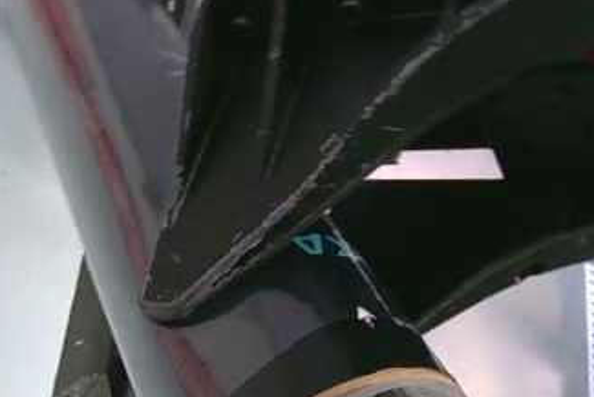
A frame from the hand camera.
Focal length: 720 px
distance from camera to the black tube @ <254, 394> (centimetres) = 13.6
